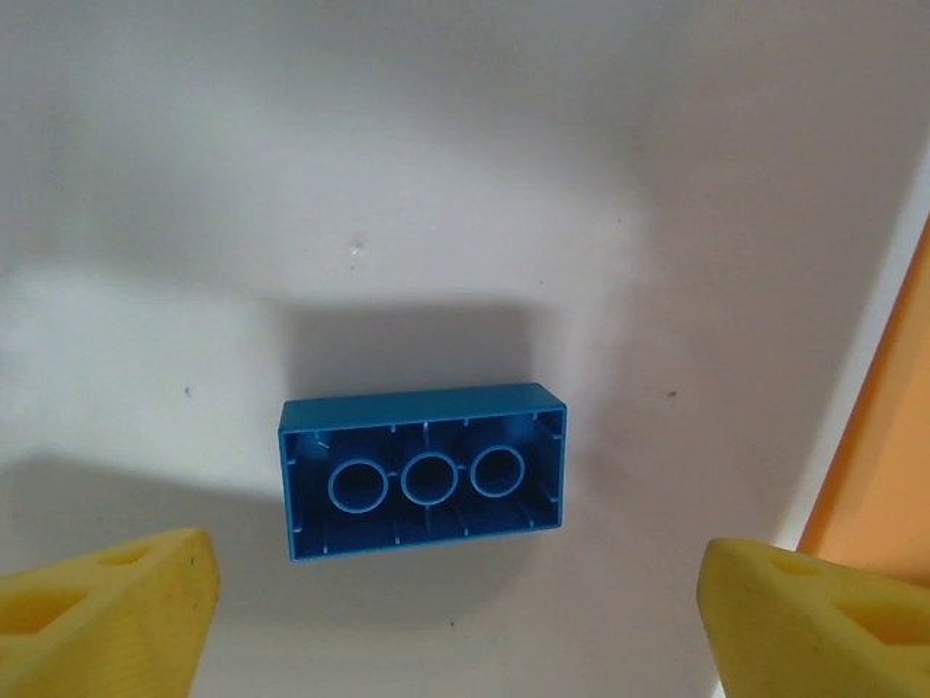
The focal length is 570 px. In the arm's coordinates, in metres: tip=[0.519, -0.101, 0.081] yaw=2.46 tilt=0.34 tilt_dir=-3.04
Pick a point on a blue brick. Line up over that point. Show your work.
Blue brick: at (422, 471)
Going straight down, the gripper lands at: (420, 474)
Offset right in the picture: about 0.001 m
Offset up in the picture: about -0.002 m
Picture right, in the arm's axes = (cos(yaw), sin(yaw)) = (cos(2.46), sin(2.46)) = (-0.777, 0.630)
Picture up, in the arm's axes = (-sin(yaw), cos(yaw)) = (-0.630, -0.777)
Move = offset right * picture right + offset up * picture up = 0.001 * (-0.777, 0.630) + (-0.002) * (-0.630, -0.777) = (0.000, 0.002) m
Target = tip + move = (0.519, -0.101) + (0.000, 0.002) = (0.519, -0.099) m
Length of the move = sqrt(0.000^2 + 0.002^2) = 0.002 m
Already lined up (within 0.02 m)? 0.002 < 0.02, so yes
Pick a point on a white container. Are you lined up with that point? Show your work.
White container: at (465, 173)
Going straight down, the gripper lands at: (420, 474)
Offset right in the picture: about 0.015 m
Offset up in the picture: about 0.066 m
Picture right, in the arm's axes = (cos(yaw), sin(yaw)) = (cos(2.46), sin(2.46)) = (-0.777, 0.630)
Picture up, in the arm's axes = (-sin(yaw), cos(yaw)) = (-0.630, -0.777)
Move = offset right * picture right + offset up * picture up = 0.015 * (-0.777, 0.630) + 0.066 * (-0.630, -0.777) = (-0.053, -0.042) m
Target = tip + move = (0.519, -0.101) + (-0.053, -0.042) = (0.466, -0.143) m
Length of the move = sqrt((-0.053)^2 + (-0.042)^2) = 0.068 m
Lined up (within 0.02 m)? 0.068 >= 0.02, so no
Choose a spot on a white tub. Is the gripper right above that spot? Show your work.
White tub: at (436, 173)
Going straight down, the gripper lands at: (420, 474)
Offset right in the picture: about 0.008 m
Offset up in the picture: about 0.067 m
Picture right, in the arm's axes = (cos(yaw), sin(yaw)) = (cos(2.46), sin(2.46)) = (-0.777, 0.630)
Picture up, in the arm's axes = (-sin(yaw), cos(yaw)) = (-0.630, -0.777)
Move = offset right * picture right + offset up * picture up = 0.008 * (-0.777, 0.630) + 0.067 * (-0.630, -0.777) = (-0.048, -0.047) m
Target = tip + move = (0.519, -0.101) + (-0.048, -0.047) = (0.471, -0.148) m
Length of the move = sqrt((-0.048)^2 + (-0.047)^2) = 0.067 m
Lined up (within 0.02 m)? 0.067 >= 0.02, so no
